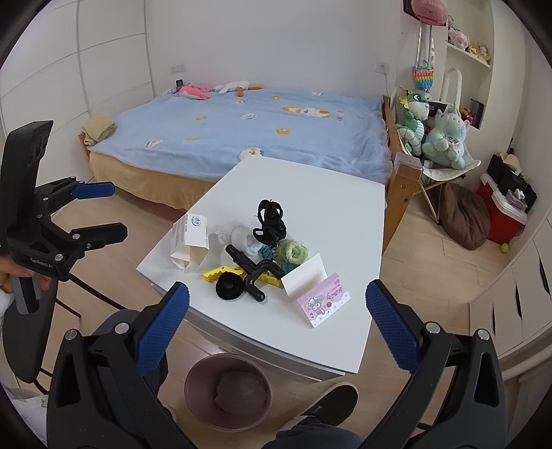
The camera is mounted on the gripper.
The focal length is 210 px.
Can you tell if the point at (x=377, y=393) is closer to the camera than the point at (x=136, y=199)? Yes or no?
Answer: yes
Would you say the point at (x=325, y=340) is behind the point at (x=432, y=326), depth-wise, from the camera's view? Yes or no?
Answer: yes
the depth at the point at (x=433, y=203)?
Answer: 1031 mm
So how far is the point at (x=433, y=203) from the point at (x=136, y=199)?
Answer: 1911 mm
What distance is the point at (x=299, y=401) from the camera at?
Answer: 484 mm
